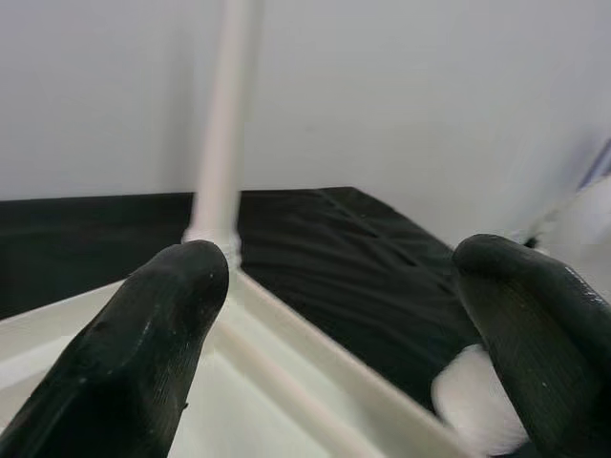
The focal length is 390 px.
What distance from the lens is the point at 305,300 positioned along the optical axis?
1.415 ft

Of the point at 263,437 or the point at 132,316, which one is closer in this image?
the point at 132,316

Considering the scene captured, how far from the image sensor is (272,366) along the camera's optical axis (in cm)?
30.8

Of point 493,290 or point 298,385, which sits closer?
point 493,290

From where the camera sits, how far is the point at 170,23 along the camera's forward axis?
1.219 ft

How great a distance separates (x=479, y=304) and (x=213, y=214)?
8.79 inches

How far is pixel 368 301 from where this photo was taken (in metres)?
0.462

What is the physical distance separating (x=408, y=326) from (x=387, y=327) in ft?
0.092

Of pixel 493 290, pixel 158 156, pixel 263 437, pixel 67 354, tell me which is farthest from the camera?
pixel 158 156

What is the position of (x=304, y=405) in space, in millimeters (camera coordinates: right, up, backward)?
(-3, -129, -280)

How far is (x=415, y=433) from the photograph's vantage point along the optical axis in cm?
27.9

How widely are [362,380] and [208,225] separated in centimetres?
16.7

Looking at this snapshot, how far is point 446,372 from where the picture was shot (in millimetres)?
347

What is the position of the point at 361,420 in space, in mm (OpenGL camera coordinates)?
(39, -142, -284)

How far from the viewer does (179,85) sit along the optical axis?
15.92 inches

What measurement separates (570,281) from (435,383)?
31.4 centimetres

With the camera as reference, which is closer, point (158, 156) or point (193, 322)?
point (193, 322)

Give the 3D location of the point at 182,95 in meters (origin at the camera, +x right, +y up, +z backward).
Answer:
(-0.133, 0.139, -0.411)

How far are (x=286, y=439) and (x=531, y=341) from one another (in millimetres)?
229

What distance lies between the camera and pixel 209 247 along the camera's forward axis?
0.305 feet

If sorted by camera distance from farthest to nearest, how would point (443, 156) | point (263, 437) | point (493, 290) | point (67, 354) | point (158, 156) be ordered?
point (443, 156) > point (158, 156) > point (263, 437) > point (493, 290) > point (67, 354)

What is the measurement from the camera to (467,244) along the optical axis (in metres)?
0.097

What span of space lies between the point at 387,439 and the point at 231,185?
0.213 metres
